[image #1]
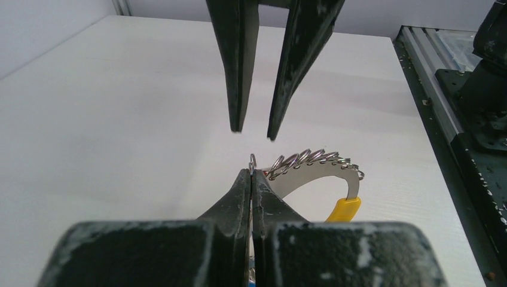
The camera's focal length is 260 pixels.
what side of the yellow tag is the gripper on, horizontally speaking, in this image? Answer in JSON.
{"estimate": "left"}
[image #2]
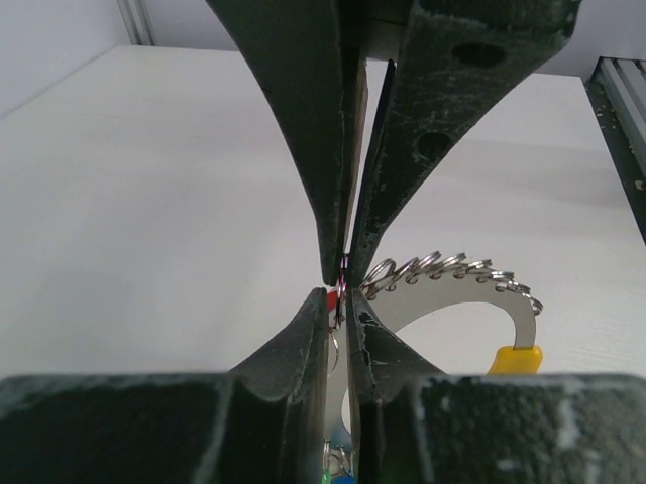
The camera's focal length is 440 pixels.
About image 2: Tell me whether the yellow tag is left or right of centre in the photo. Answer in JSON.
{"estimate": "right"}
